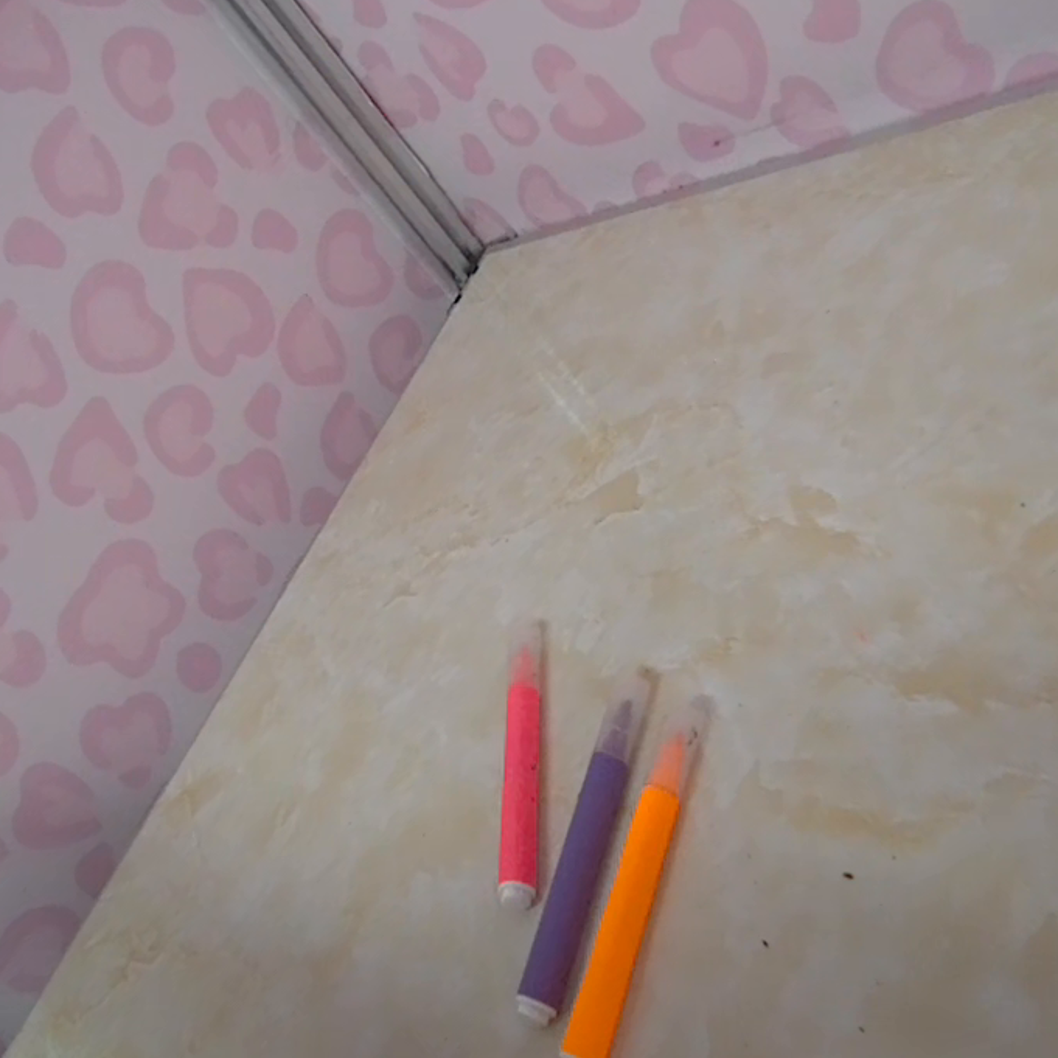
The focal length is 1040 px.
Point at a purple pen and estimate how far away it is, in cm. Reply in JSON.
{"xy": [580, 864], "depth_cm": 39.4}
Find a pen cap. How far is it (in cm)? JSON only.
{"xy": [642, 690], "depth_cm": 43.5}
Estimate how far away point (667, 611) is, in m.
0.456
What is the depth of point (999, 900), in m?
0.302
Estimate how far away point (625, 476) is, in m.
0.533
